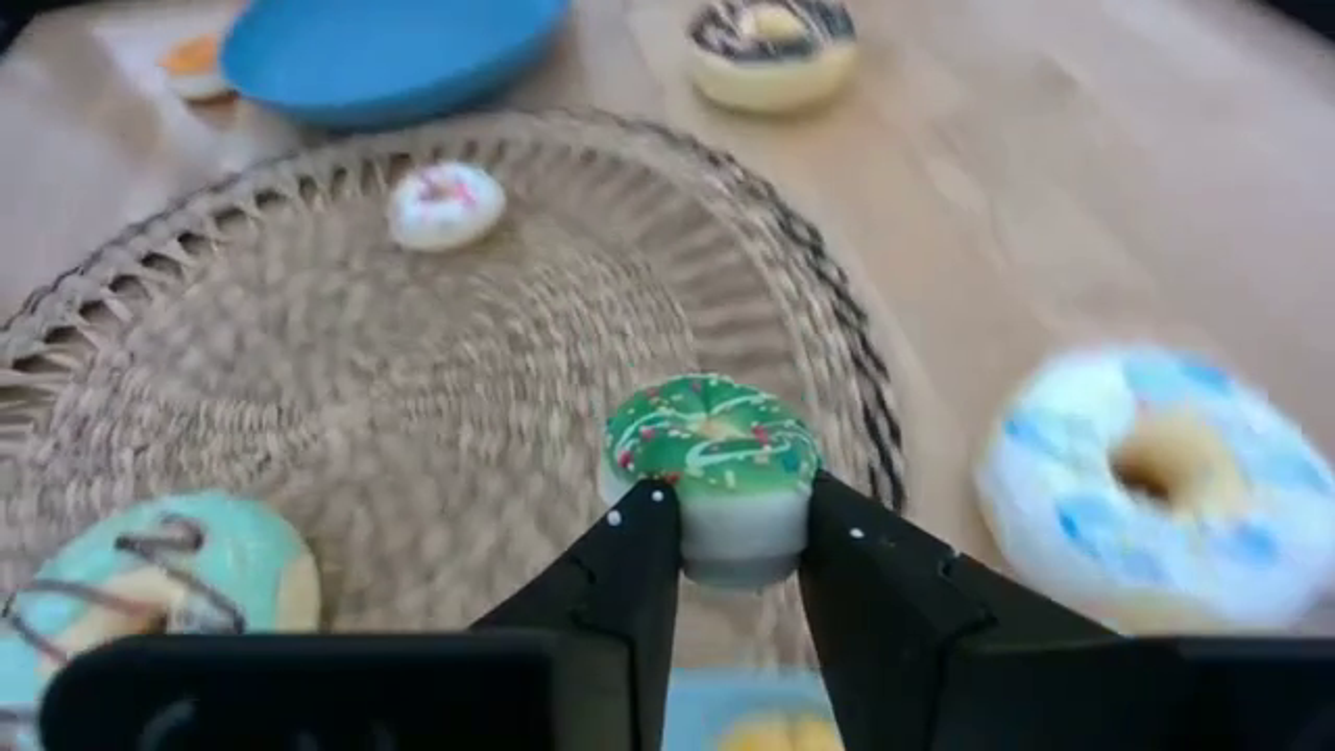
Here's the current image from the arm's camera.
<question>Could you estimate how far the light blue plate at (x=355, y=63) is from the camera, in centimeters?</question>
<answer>About 39.6 cm from the camera.</answer>
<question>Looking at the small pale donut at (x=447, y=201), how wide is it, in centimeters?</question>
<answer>I'd estimate 4.7 cm.</answer>
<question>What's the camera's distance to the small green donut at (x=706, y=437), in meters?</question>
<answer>About 0.105 m from the camera.</answer>
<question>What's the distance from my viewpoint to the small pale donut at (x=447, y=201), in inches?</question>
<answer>Depth: 10.9 in.</answer>
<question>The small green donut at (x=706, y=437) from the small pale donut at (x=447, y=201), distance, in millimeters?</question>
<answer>214 mm</answer>
